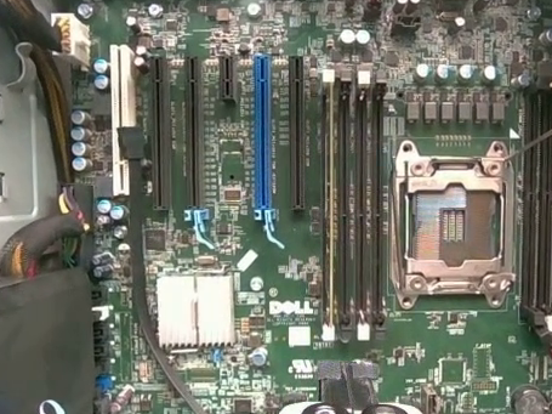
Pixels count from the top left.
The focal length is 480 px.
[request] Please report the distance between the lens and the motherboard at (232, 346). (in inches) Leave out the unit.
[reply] 11.6
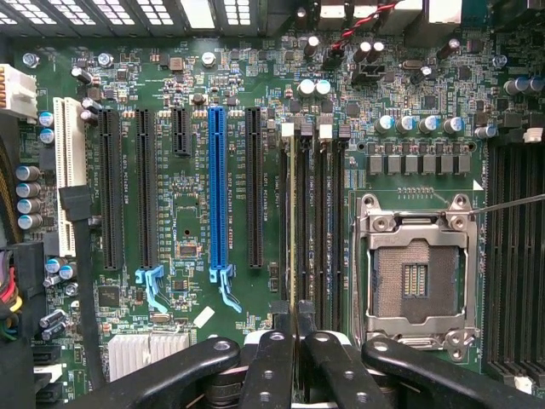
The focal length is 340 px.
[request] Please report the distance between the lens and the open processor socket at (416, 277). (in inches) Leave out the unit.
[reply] 7.9
